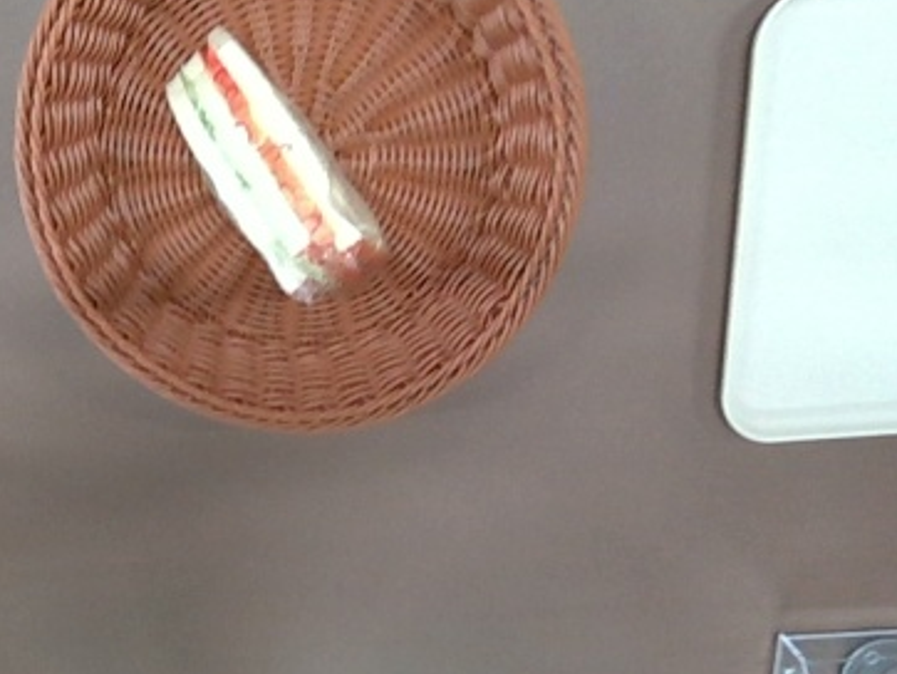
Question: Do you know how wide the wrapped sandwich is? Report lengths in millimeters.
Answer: 55

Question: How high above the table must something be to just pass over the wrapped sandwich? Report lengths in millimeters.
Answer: 128

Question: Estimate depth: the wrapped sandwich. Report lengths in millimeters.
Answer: 441

